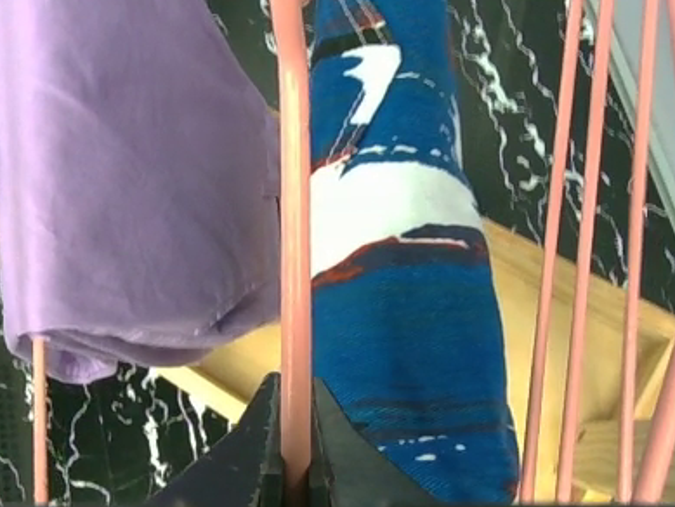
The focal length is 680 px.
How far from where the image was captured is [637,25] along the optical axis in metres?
0.596

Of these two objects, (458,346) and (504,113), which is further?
(504,113)

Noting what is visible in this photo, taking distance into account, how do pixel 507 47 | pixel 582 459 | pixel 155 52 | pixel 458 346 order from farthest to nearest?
pixel 507 47, pixel 582 459, pixel 155 52, pixel 458 346

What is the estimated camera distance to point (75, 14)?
0.269m

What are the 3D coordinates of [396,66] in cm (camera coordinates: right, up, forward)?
(1.9, 6.1, 23.0)

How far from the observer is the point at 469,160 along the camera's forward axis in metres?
0.608

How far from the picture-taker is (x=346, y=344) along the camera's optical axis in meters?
0.200

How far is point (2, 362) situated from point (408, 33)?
52.1 cm

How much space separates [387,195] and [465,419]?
7.1 cm

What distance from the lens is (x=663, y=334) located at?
1.661ft

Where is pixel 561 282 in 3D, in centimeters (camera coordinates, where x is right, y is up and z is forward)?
(17.3, -2.3, 53.6)

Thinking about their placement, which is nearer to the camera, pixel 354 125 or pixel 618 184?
pixel 354 125

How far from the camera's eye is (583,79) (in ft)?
2.036

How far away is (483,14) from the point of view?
646mm

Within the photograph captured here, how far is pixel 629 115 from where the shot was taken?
1.989 feet

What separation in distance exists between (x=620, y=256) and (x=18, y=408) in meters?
0.537

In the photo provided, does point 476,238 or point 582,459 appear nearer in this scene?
point 476,238

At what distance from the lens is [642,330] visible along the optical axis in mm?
516

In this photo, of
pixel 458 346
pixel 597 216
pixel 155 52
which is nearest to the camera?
pixel 458 346

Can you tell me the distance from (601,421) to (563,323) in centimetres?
8.1

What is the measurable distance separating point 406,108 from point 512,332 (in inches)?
14.58

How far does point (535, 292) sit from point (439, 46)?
0.362 meters

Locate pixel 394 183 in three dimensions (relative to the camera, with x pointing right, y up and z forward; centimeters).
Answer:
(1.8, 2.1, 21.4)
